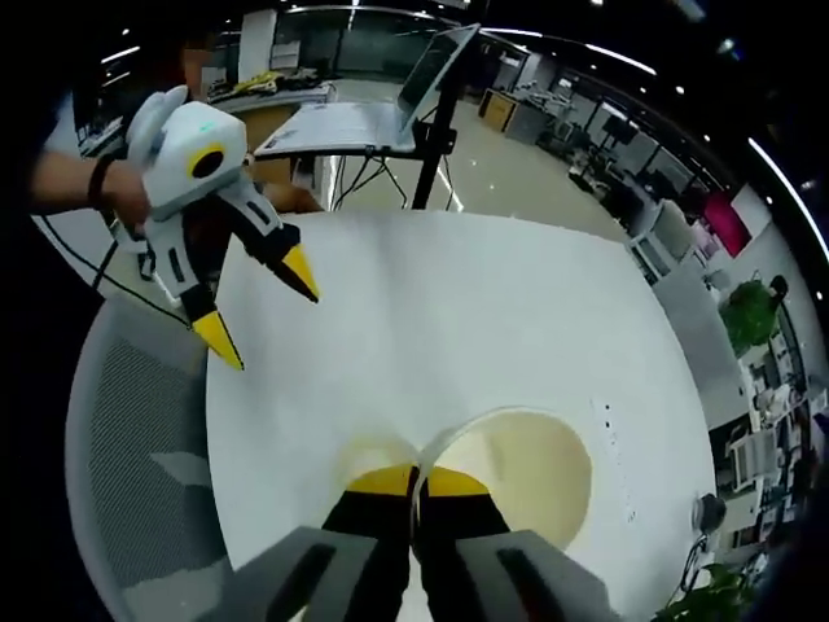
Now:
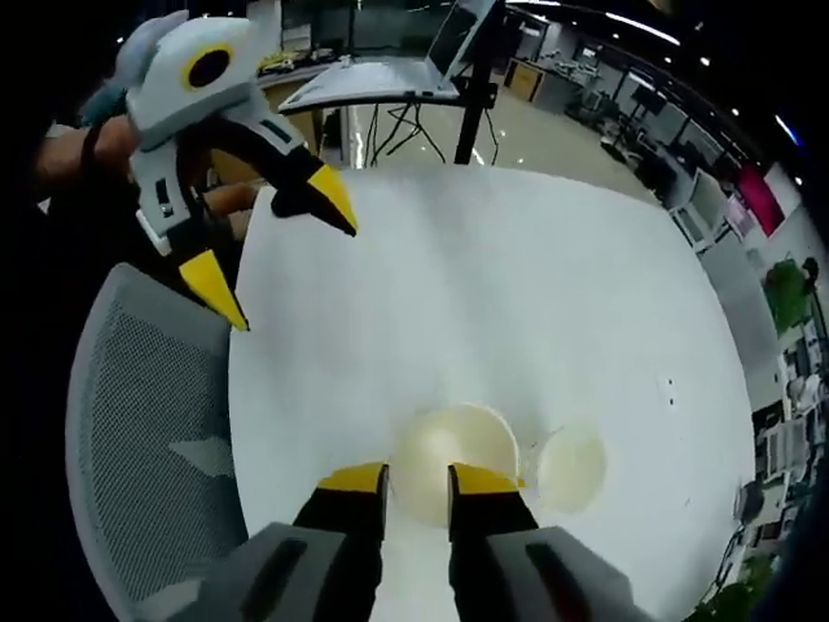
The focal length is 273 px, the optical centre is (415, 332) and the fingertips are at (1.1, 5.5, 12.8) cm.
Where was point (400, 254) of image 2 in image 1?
[358, 300]
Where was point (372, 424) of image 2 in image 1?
[330, 446]
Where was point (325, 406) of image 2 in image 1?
[291, 429]
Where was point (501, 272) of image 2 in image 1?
[447, 313]
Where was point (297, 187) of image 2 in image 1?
[273, 264]
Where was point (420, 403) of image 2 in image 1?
[372, 428]
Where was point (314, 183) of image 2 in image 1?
[287, 262]
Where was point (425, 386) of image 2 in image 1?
[375, 415]
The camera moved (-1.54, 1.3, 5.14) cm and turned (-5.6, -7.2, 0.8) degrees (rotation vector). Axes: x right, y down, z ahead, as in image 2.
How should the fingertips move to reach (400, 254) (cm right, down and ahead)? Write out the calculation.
Same point in image 1: (358, 300)
Lens distortion: too large to triangulate
Estimated depth: about 33.4 cm
Right of the camera: about -1.8 cm
Down from the camera: about -9.8 cm
From the fingertips = (right, down, depth) - fingertips = (-1.8, -9.8, 33.4) - (1.1, 5.5, 12.8) = (-2.9, -15.3, 20.6) cm
Would closing now pinch that exact spot? no
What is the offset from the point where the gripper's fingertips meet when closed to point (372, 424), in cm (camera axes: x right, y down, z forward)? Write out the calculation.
Same point in image 1: (330, 446)
Lens distortion: too large to triangulate
Estimated depth: about 24.9 cm
Right of the camera: about -4.1 cm
Down from the camera: about 8.8 cm
From the fingertips = (right, down, depth) - fingertips = (-4.1, 8.8, 24.9) - (1.1, 5.5, 12.8) = (-5.2, 3.3, 12.1) cm
Would closing now pinch that exact spot? no
